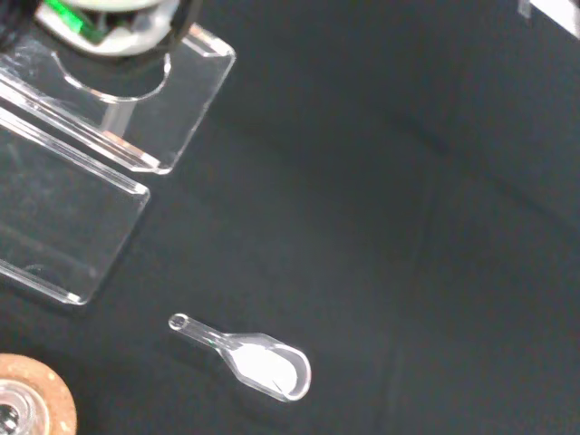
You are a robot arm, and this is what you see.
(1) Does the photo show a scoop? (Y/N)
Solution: Y
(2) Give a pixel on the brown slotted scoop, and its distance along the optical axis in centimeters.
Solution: This photo doesn't show any brown slotted scoop.
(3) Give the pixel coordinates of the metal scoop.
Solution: This image doesn't seem to have a metal scoop in it.
